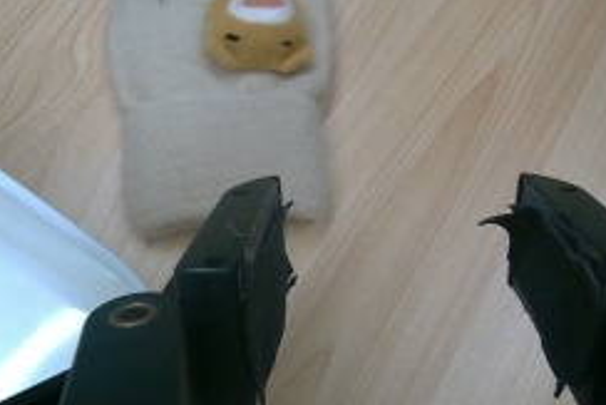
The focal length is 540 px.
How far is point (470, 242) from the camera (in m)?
0.22
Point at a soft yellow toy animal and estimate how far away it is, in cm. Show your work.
Position in the image: (257, 40)
Opposite edges: (212, 2), (296, 2)
Span in pixels = 296 - 212 = 84 px
True span ≈ 3.4 cm
Distance = focal length * true span / span in pixels = 540 * 3.4 / 84 = 21.9 cm
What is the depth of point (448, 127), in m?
0.23
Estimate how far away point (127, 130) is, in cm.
21.0
